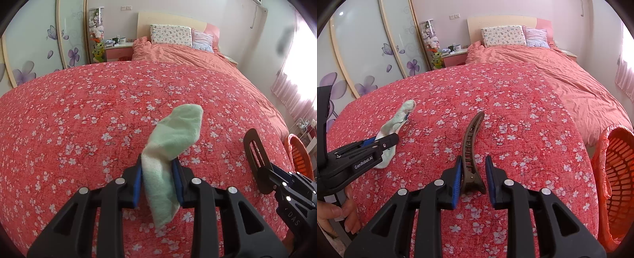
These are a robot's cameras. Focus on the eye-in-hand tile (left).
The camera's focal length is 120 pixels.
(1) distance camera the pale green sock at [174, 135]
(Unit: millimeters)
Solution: The depth of the pale green sock at [174, 135] is 111 millimeters.
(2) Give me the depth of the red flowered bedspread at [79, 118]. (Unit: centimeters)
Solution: In camera coordinates, the red flowered bedspread at [79, 118] has a depth of 15.8 centimeters.
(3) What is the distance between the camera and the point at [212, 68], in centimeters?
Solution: The point at [212, 68] is at a depth of 109.0 centimeters.
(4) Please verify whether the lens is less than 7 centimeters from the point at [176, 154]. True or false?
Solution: False
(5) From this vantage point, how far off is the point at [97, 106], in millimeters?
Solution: Relative to the camera, the point at [97, 106] sits at a depth of 178 millimeters.
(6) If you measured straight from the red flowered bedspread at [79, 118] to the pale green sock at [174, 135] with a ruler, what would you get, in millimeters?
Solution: Straight-line distance, the red flowered bedspread at [79, 118] to the pale green sock at [174, 135]: 145 millimeters.
